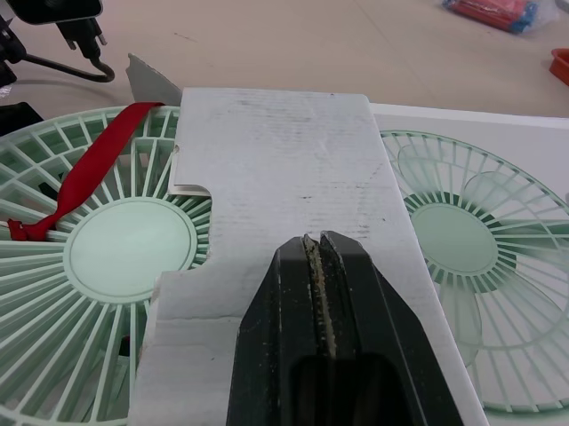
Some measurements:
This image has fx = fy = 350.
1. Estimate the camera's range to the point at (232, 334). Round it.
about 0.08 m
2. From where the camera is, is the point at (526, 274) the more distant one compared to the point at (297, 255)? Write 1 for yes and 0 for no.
1
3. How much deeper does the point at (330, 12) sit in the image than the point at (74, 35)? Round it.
about 0.22 m
